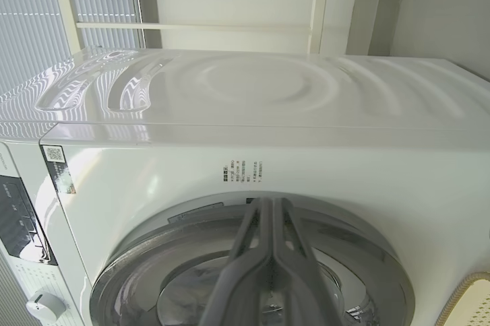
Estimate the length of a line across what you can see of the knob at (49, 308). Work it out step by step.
Actual size ≈ 5.3 cm
Endpoints: (32, 295), (59, 316)
Size in pixels = √((59 - 32)² + (316 - 295)²) = 34 px
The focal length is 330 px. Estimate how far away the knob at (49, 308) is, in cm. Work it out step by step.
Distance = focal length · actual size / size in pixels = 330 · 5.3 / 34 = 51.4 cm
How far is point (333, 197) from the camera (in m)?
0.393
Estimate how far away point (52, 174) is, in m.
0.378
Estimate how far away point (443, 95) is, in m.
0.518
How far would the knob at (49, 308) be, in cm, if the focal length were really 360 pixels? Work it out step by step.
Distance = focal length · actual size / size in pixels = 360 · 5.3 / 34 = 56.1 cm
